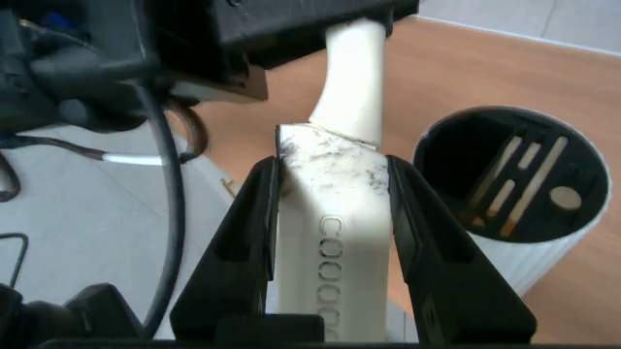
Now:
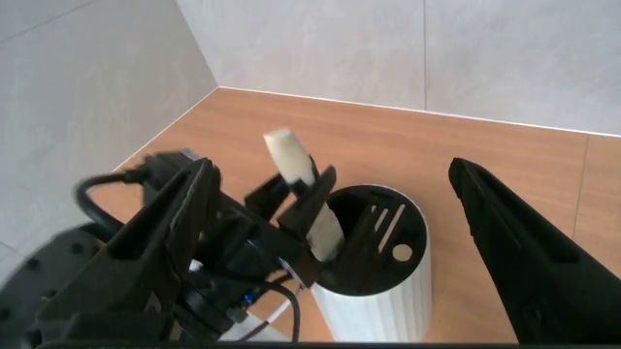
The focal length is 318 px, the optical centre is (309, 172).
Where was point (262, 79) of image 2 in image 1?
out of view
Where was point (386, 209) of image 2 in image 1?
[537, 144]
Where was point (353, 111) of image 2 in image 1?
[443, 36]
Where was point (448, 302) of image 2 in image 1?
[558, 266]
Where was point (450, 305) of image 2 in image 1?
[561, 269]
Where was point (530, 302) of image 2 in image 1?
on the gripper
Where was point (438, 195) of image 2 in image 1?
hidden
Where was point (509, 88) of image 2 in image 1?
out of view
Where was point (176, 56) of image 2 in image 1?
out of view
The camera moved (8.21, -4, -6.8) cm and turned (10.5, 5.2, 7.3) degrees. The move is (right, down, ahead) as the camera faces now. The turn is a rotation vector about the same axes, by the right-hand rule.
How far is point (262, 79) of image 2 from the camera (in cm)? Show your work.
Match in image 1: out of view, so can't triangulate
Estimated depth ≈ 102.3 cm
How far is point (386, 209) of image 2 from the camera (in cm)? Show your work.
Match in image 1: (537, 144)
Lens distortion: small
With the camera's turn undone = (537, 144) rotated by (-10.5, -5.2, -7.3) degrees = (493, 177)
Parallax in x = 493 − 386 = 107 px
Pixels from centre = 493 − 309 = 184 px
Depth = (focal length × move right − pixels from centre × move ahead) / parallax = (318 × 8.21 − 184 × (-6.8)) / 107 = (2610.78 − (-1251.2)) / 107 = 3861.98 / 107 = 36.1 cm
